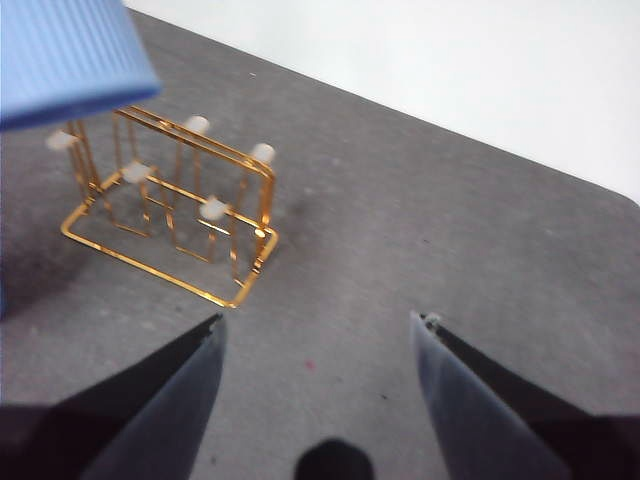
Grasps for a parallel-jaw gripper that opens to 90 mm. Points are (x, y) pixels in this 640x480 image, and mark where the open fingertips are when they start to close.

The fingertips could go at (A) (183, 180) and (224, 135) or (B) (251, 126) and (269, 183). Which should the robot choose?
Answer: A

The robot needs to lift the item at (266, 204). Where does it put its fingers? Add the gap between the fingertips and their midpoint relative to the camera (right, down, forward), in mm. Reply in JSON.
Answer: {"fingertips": [[205, 181], [226, 163]], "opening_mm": 34, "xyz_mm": [-114, -68, 460]}

